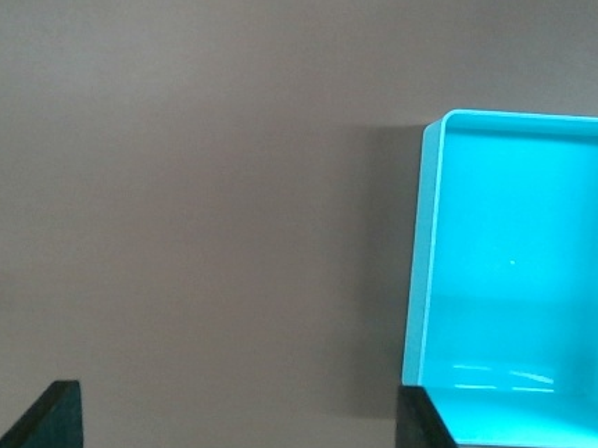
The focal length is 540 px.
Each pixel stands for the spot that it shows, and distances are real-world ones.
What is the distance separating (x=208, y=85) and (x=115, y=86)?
102 mm

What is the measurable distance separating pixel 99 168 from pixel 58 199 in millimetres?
58

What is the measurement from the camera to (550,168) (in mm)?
600

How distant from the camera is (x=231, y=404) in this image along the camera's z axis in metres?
0.632

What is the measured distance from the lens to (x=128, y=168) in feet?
1.931

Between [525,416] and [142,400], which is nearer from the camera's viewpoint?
[525,416]

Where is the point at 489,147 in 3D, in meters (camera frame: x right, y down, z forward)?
(0.209, -0.085, 0.595)

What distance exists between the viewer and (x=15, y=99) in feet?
1.884

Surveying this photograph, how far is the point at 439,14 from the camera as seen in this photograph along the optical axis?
0.572 m

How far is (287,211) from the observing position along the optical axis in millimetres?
600

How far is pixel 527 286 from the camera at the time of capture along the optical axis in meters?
0.621

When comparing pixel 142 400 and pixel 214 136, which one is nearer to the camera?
pixel 214 136

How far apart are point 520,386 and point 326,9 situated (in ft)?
1.582

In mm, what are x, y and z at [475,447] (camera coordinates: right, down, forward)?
(206, 261, 646)

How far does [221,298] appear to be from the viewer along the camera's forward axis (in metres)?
0.613

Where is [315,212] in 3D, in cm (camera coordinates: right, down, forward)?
(1.8, -1.3, 60.1)

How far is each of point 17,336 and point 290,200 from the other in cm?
35.5

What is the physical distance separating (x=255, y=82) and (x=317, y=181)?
0.127m

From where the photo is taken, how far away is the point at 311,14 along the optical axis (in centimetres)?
56.9

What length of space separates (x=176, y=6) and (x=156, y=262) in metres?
0.284
